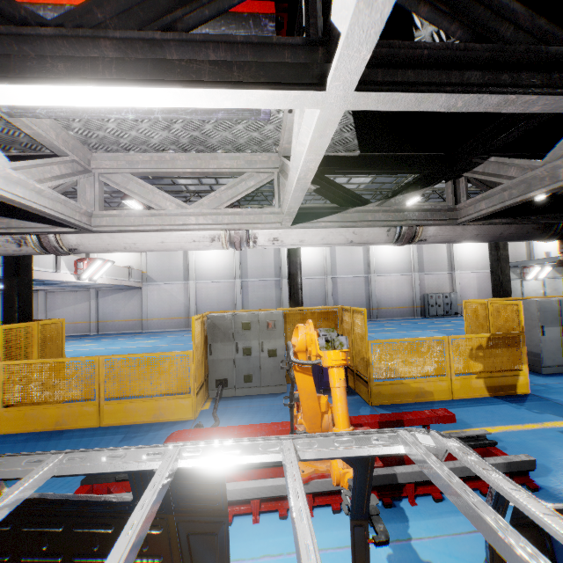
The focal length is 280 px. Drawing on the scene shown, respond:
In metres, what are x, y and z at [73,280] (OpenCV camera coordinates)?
(-11.01, -0.07, 14.90)

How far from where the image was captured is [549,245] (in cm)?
2716

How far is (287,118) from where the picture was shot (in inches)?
84.6

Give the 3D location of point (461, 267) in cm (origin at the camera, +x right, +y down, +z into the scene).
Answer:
(1680, -127, 2628)

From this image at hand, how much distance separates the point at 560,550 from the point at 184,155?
4.32 m

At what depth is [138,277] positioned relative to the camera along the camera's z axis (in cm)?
2311

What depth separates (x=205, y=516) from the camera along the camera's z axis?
1758 mm

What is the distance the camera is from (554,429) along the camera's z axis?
514cm

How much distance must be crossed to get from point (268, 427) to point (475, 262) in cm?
2903

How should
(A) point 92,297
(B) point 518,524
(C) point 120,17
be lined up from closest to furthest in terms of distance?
(C) point 120,17 → (B) point 518,524 → (A) point 92,297

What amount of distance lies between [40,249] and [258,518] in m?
3.95

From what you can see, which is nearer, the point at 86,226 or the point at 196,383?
the point at 86,226

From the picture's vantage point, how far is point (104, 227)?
2854 millimetres

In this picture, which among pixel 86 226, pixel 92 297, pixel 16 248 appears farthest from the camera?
pixel 92 297

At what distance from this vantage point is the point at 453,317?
2523 cm

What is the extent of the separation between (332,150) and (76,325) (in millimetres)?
27420

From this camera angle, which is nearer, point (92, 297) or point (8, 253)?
point (8, 253)

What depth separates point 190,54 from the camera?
3.31 ft

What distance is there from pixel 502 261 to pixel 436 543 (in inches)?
399

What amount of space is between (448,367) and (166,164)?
7.23m

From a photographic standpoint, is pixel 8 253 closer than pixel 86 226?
No

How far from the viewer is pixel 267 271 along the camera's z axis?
2477 centimetres

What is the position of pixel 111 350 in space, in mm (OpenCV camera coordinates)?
(-9302, 3774, 15383)
